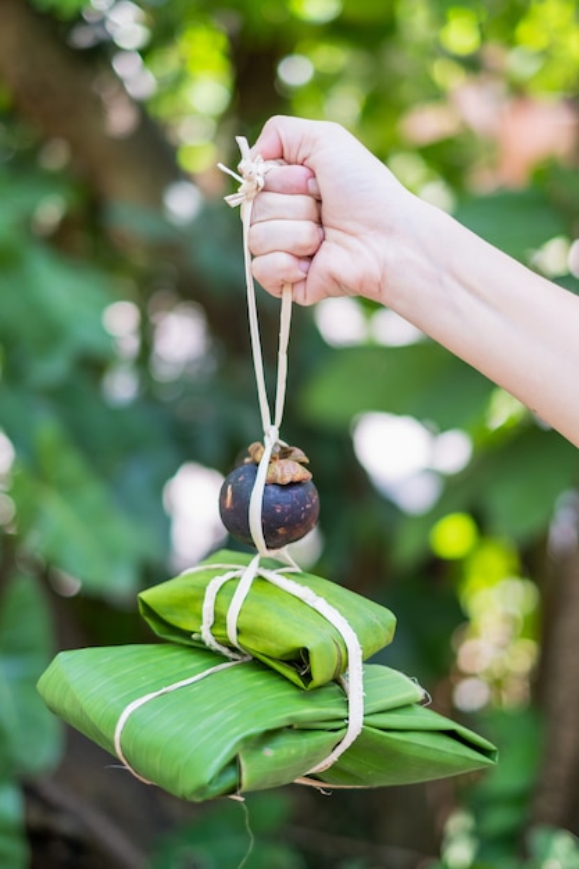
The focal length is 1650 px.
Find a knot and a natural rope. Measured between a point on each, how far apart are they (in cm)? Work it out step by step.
Knot: at (246, 175), depth ~ 83.7 cm
Natural rope: at (253, 569), depth ~ 80.7 cm
Gap across the image ~ 19.8 cm
Depth gap = 83.7 - 80.7 = 3.0 cm
Total distance = sqrt(gap across the image**2 + depth gap**2) = sqrt(19.8**2 + 3.0**2) = 20.0 cm
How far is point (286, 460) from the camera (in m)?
0.80
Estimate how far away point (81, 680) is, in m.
0.79
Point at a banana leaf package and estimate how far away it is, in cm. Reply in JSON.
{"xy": [256, 689], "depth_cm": 77.3}
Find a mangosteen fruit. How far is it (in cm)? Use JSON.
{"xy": [277, 500], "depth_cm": 78.5}
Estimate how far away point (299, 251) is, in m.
0.86
